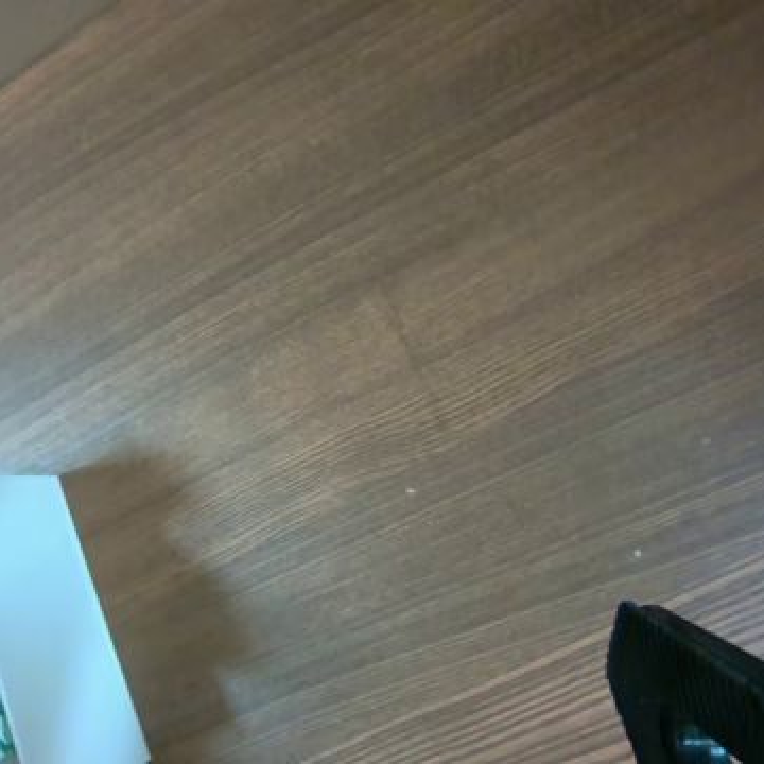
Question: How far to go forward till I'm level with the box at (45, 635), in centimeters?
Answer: approximately 20.9 centimeters

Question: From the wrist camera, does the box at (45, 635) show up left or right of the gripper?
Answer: left

